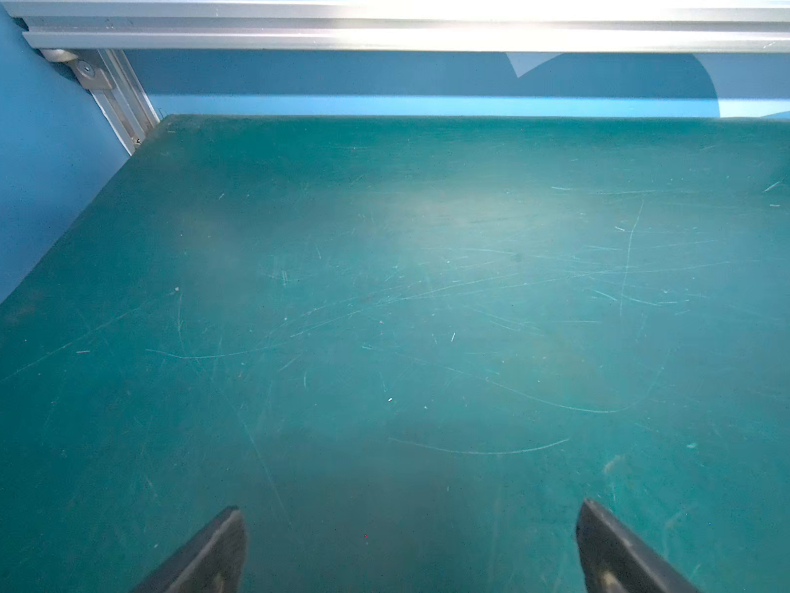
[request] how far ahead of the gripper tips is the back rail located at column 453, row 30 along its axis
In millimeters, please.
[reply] 294
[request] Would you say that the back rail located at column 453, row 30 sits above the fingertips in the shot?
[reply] yes
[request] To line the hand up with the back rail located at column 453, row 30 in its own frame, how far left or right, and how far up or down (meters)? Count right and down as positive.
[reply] [0.037, -0.159]
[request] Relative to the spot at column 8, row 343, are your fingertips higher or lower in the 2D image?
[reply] lower
